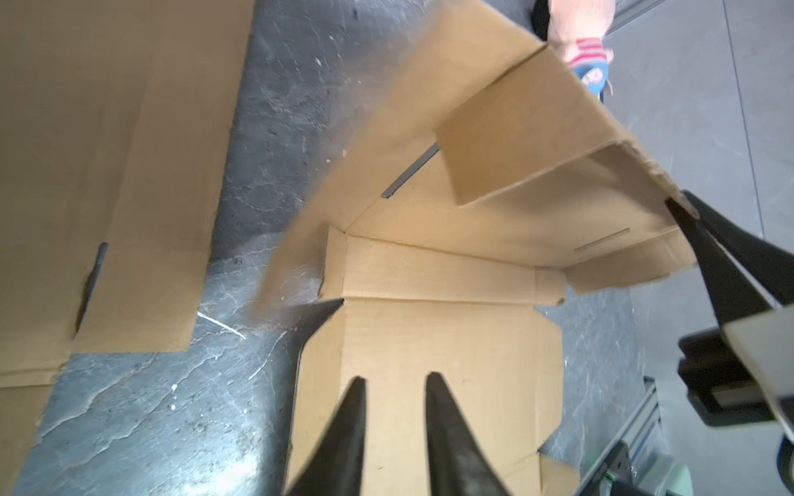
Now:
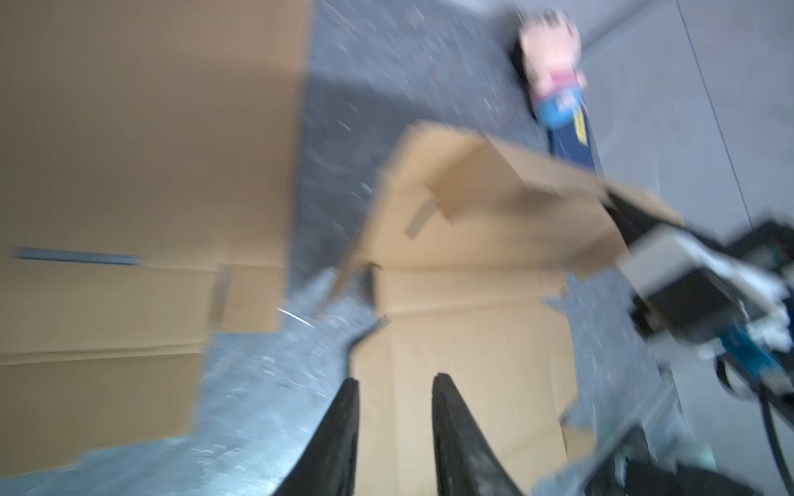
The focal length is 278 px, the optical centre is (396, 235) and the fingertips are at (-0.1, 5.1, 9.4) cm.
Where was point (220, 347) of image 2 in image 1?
[93, 374]
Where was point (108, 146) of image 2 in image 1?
out of view
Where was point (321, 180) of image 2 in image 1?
[278, 132]
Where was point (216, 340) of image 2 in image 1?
[85, 363]
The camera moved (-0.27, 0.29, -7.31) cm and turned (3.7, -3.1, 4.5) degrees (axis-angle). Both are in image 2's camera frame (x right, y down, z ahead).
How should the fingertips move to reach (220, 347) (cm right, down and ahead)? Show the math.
Same point in image 1: (93, 374)
Lens distortion: small
Corrected for the turn = (93, 374) rotated by (-3.7, 3.1, -4.5) degrees = (126, 411)
Disparity in x = 126 - 220 = -94 px
Pixels from centre = 126 - 396 = -270 px
Depth = (focal length * move right - pixels from centre * move ahead) / disparity = (278 * (-0.27) - (-270) * (-7.31)) / (-94) = (-75.06 - 1973.7) / (-94) = -2048.76 / (-94) = 21.8 cm
Right of the camera ≈ -13.8 cm
Down from the camera ≈ 8.2 cm
Offset = (right, down, depth) - fingertips = (-13.8, 8.2, 21.8) - (-0.1, 5.1, 9.4) = (-13.7, 3.1, 12.4) cm
Between the fingers? no
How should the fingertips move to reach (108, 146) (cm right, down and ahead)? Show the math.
Same point in image 1: out of view, so can't triangulate
Depth ≈ 19.9 cm
Right of the camera ≈ -20.7 cm
Down from the camera ≈ -6.0 cm
Offset = (right, down, depth) - fingertips = (-20.7, -6.0, 19.9) - (-0.1, 5.1, 9.4) = (-20.6, -11.1, 10.5) cm
Between the fingers? no
